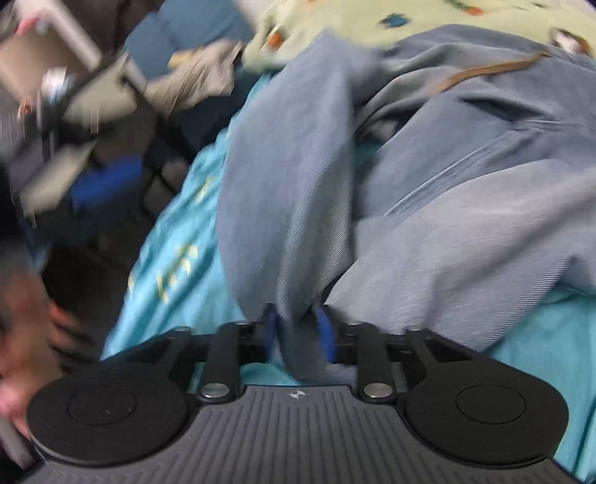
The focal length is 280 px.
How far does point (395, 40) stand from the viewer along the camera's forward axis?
377mm

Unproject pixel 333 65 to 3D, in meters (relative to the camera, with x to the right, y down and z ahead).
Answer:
(0.035, -0.179, 0.239)

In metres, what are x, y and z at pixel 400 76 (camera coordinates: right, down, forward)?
(0.106, -0.174, 0.241)

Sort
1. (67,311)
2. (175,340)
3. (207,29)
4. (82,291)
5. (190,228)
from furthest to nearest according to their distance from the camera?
(82,291)
(67,311)
(207,29)
(190,228)
(175,340)

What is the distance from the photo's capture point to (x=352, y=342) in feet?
0.274

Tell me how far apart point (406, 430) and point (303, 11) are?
708mm

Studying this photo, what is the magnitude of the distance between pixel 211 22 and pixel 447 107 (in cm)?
116.6

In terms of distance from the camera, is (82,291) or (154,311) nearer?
(154,311)

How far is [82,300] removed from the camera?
1.285 meters

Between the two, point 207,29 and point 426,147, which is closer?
point 426,147

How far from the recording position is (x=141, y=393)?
1.92 inches

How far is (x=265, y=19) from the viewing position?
558mm

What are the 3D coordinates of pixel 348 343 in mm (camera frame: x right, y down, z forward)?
(15, 32, 83)

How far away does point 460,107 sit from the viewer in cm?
19.5

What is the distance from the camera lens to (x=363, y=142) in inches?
10.57

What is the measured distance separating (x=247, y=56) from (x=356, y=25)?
0.278 metres

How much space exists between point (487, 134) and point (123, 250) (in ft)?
5.428

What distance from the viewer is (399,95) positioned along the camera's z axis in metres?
0.241

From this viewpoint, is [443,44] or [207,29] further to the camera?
[207,29]

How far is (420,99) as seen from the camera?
0.746 ft

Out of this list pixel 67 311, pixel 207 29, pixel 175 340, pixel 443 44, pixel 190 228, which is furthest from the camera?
pixel 67 311

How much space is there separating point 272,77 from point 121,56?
4.478ft

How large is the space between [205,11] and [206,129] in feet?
1.841
